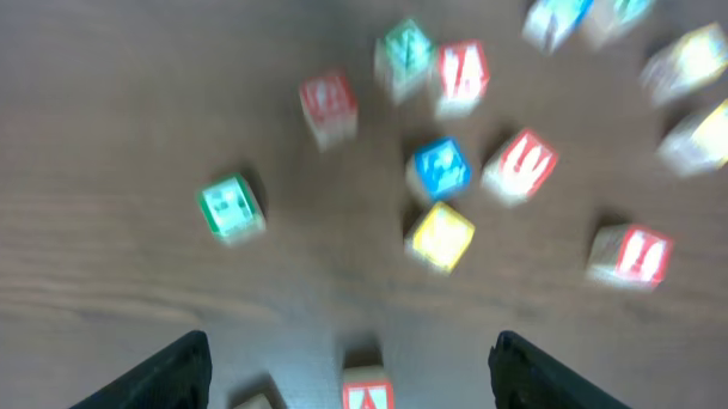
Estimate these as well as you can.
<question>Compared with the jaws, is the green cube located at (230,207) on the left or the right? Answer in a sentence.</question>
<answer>For alignment with the green cube located at (230,207), the direction of travel is left.</answer>
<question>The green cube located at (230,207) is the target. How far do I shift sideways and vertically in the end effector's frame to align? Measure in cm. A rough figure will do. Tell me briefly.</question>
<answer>You'd move 7 centimetres left and 3 centimetres down.</answer>
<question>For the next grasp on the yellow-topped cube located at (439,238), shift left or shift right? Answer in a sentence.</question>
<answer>The lateral correction needed for the yellow-topped cube located at (439,238) is to the right.</answer>
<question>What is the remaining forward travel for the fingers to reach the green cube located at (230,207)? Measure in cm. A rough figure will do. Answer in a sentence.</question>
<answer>The approach-axis offset between the TCP and the green cube located at (230,207) is 15 centimetres.</answer>
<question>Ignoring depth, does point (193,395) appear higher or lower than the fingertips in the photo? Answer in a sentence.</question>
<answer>In the photo, point (193,395) appears lower than the fingertips.</answer>
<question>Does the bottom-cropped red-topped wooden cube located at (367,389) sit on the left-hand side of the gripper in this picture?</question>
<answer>No</answer>
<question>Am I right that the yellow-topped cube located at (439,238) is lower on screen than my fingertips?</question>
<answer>No.</answer>
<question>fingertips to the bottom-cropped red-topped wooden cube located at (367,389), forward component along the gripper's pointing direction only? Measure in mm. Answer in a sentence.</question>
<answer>Moving straight along its axis, the tool tip reaches the level of the bottom-cropped red-topped wooden cube located at (367,389) after 91 millimetres.</answer>
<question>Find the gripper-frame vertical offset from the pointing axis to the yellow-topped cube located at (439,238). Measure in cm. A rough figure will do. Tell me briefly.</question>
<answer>It's 5 centimetres down in the gripper's frame.</answer>
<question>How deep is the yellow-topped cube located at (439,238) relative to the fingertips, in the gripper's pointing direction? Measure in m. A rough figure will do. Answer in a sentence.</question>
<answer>The approach depth from the fingertips to the yellow-topped cube located at (439,238) is about 0.14 metres.</answer>
